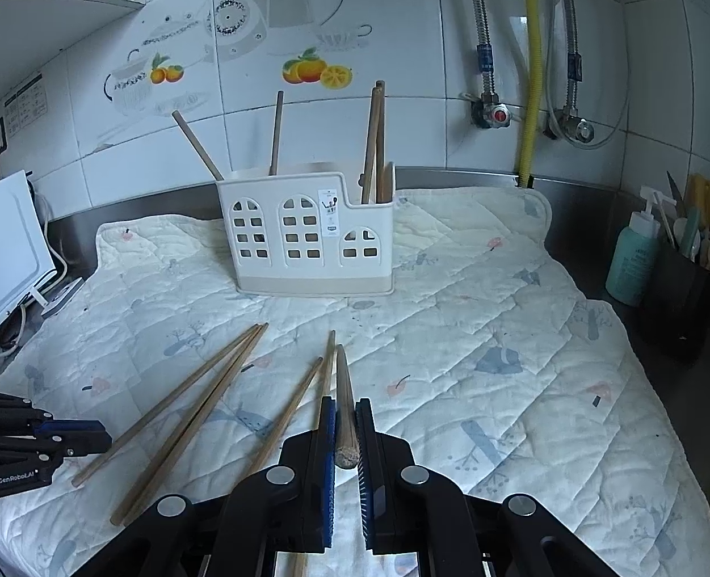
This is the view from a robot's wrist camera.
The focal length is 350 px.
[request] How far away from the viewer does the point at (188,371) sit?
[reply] 29 centimetres
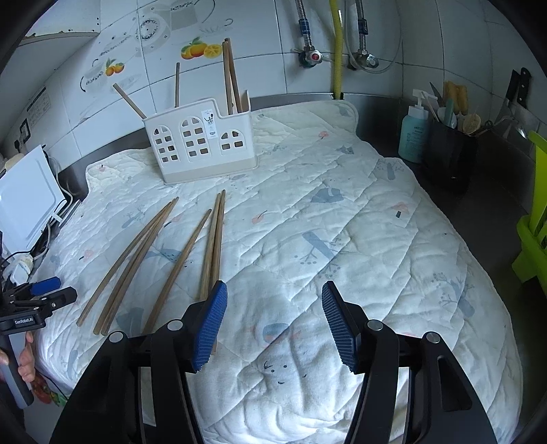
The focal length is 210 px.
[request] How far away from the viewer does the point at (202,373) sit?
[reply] 13 centimetres
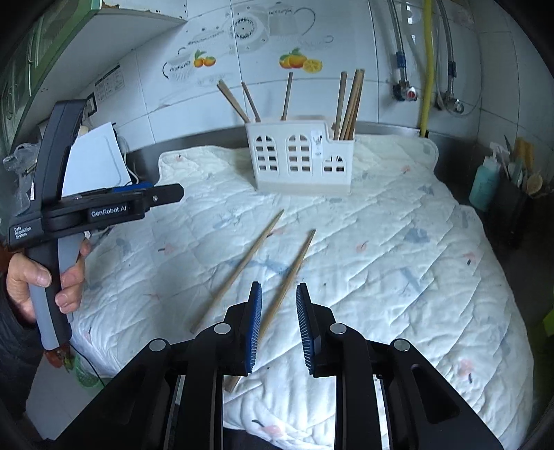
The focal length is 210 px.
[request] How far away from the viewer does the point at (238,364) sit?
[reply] 6 centimetres
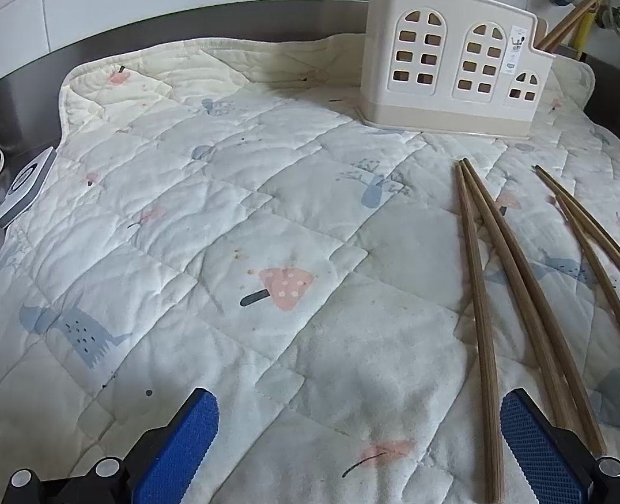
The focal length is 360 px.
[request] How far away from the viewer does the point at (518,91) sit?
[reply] 29 centimetres
